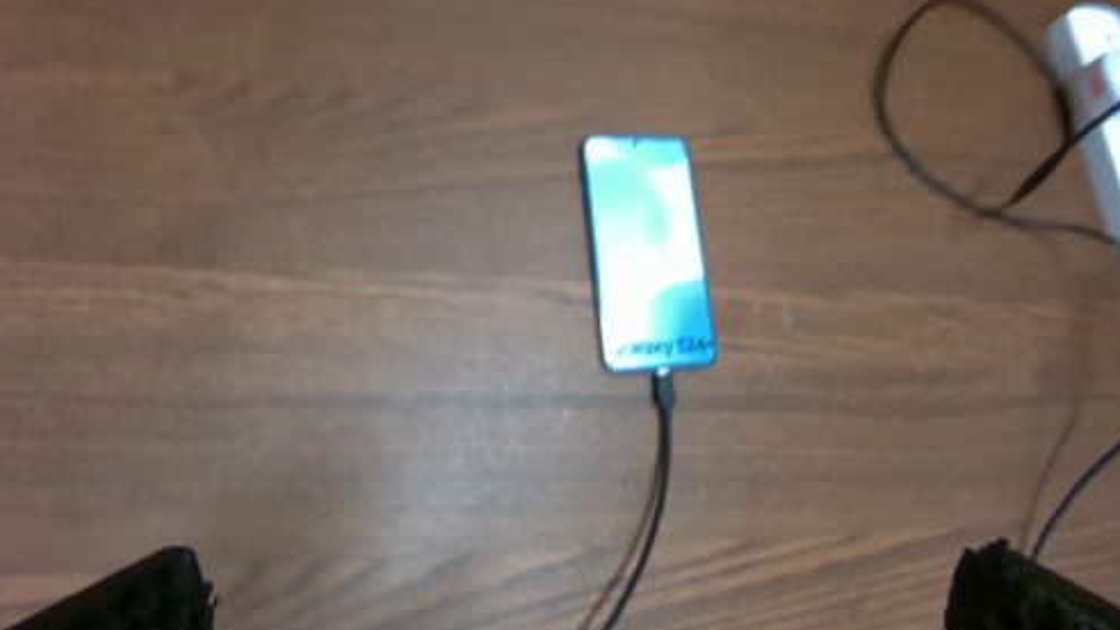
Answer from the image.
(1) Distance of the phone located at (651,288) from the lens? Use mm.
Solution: Approx. 475 mm
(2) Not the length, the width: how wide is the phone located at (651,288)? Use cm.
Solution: Approx. 7.5 cm
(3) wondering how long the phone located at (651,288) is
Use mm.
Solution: Approx. 158 mm
